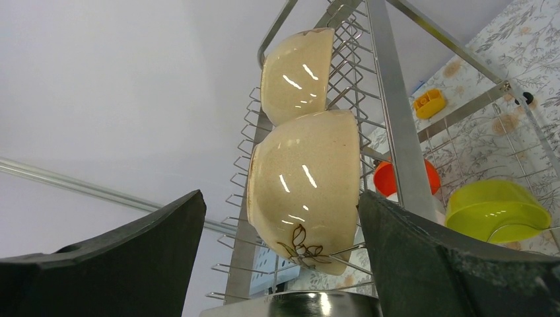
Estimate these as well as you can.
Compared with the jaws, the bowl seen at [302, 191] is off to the right.
